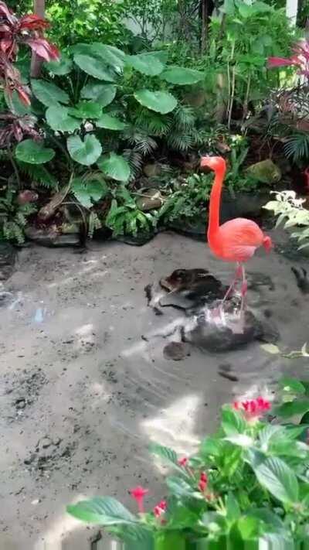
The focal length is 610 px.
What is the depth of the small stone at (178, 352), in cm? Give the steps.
Endpoints: (163, 351), (190, 351)
Real size ≈ 13.4 cm
Size in the image = 190 − 163 = 27 px
Depth = focal length × real size / size in the image = 610 × 13.4 / 27 = 302.7 cm
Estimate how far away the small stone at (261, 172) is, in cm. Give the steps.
Endpoints: (246, 172), (281, 172)
Real size ≈ 25.3 cm
Size in the image = 281 − 246 = 35 px
Depth = focal length × real size / size in the image = 610 × 25.3 / 35 = 440.9 cm
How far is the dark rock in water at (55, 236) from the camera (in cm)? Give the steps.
Endpoints: (25, 234), (78, 242)
Real size ≈ 36.6 cm
Size in the image = √((78 − 25)² + (242 − 234)²) = 54 px
Depth = focal length × real size / size in the image = 610 × 36.6 / 54 = 413.4 cm
